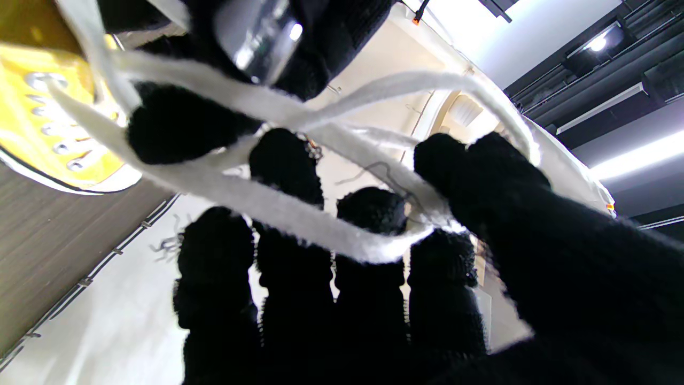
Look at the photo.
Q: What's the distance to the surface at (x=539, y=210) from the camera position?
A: The surface at (x=539, y=210) sits 57 mm from the camera.
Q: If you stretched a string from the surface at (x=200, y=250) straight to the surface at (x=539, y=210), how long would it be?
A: In the real scene, the surface at (x=200, y=250) and the surface at (x=539, y=210) are separated by 90 mm, point to point.
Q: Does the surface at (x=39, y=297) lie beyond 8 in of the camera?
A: yes
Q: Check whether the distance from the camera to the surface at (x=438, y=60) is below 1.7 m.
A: yes
